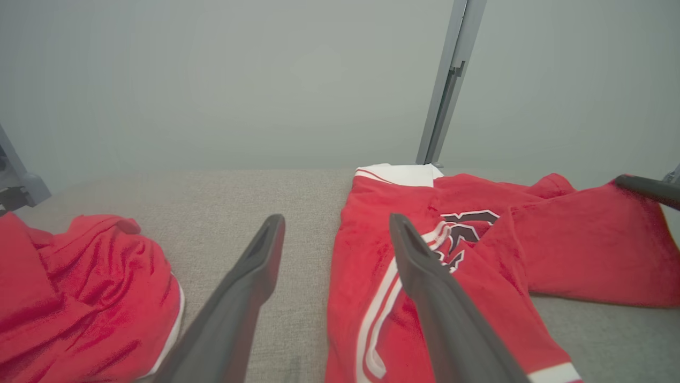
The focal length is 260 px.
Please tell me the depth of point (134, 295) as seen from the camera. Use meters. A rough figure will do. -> About 0.17 m
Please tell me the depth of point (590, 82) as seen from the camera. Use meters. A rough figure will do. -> About 0.67 m
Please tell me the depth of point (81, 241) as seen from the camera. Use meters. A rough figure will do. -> About 0.19 m
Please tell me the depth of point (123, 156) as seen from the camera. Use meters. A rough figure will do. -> About 0.60 m
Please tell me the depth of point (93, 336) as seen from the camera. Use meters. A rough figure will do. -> About 0.14 m
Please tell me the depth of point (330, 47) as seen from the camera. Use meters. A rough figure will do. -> About 0.56 m
